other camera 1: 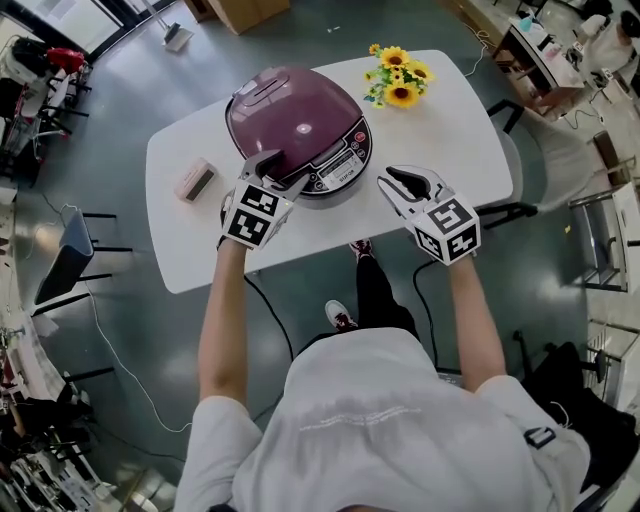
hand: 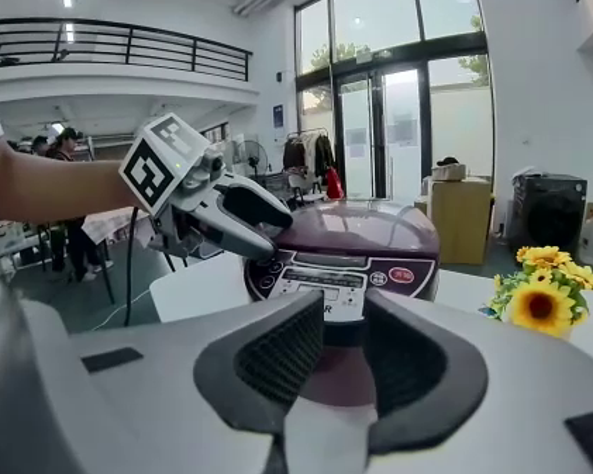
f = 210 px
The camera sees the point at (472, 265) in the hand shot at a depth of 168 centimeters.
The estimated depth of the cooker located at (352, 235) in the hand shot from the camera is 25 centimeters.
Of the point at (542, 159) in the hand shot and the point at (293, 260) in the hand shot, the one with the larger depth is the point at (542, 159) in the hand shot.
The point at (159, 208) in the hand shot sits 21 centimeters from the camera.
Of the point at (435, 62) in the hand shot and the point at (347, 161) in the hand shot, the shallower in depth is the point at (435, 62) in the hand shot.
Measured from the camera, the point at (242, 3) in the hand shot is 306 centimeters away.
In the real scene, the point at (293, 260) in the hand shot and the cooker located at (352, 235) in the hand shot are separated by 8 centimeters, point to point.
